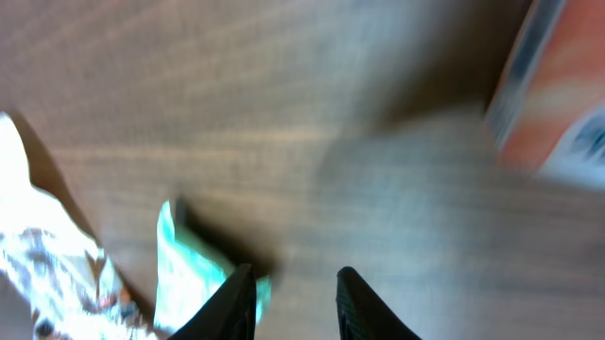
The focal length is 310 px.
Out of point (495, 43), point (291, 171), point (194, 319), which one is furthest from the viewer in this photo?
point (291, 171)

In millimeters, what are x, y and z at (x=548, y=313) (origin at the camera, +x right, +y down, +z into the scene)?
(105, 61, 128)

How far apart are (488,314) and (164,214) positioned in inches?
6.64

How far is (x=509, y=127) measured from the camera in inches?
3.08

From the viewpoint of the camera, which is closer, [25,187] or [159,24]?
[159,24]

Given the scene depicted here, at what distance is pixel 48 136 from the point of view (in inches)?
7.53

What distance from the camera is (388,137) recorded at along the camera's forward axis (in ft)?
0.378

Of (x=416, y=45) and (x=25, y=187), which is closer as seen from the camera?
(x=416, y=45)

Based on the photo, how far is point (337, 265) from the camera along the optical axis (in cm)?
15.8

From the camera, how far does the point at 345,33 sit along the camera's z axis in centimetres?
10.3

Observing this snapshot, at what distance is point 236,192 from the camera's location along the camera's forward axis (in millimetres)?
158

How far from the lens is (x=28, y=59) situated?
0.532ft

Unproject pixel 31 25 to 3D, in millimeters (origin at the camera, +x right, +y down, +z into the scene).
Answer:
(-132, -71, 149)

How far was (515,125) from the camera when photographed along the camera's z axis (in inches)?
2.99

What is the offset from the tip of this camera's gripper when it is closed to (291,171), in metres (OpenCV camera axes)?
(-0.003, -0.034, 0.044)

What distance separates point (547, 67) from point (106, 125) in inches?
7.45

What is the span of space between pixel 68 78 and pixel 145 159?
5.6 cm

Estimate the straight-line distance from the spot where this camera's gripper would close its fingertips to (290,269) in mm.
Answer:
82

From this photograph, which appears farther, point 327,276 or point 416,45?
point 327,276

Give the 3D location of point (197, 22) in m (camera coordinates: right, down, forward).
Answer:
(-0.040, -0.057, 0.119)

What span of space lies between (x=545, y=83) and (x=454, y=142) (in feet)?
0.132

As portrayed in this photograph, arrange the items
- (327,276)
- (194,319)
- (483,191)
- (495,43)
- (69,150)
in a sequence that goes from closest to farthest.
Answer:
(194,319), (495,43), (483,191), (327,276), (69,150)

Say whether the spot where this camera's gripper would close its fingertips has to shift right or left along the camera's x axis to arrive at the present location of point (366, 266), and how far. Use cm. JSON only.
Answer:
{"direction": "right", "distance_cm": 3.3}

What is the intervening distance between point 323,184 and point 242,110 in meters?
0.048

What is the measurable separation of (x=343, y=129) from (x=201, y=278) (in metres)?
0.111

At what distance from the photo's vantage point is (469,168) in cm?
11.0

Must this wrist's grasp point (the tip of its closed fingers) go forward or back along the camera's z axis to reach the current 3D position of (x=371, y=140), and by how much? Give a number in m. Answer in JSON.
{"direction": "forward", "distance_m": 0.023}
